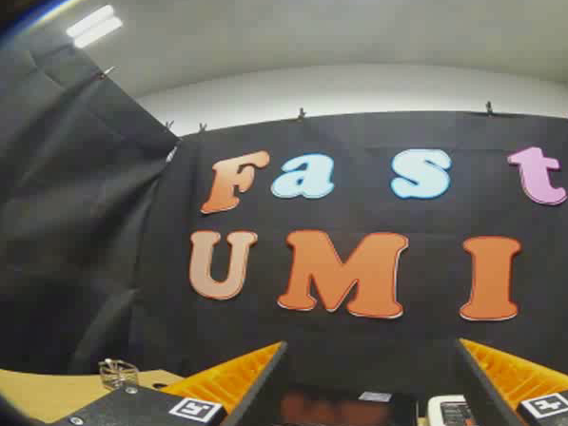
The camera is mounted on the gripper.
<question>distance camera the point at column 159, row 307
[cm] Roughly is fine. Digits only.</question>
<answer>111</answer>
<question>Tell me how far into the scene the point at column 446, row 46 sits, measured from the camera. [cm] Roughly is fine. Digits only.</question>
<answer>150</answer>
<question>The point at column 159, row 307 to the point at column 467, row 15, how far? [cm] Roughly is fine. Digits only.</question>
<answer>229</answer>
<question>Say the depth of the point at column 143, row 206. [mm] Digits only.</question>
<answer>1268</answer>
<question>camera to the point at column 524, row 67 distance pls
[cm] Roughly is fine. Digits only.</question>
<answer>140</answer>
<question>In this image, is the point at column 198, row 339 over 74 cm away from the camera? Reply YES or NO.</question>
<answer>YES</answer>
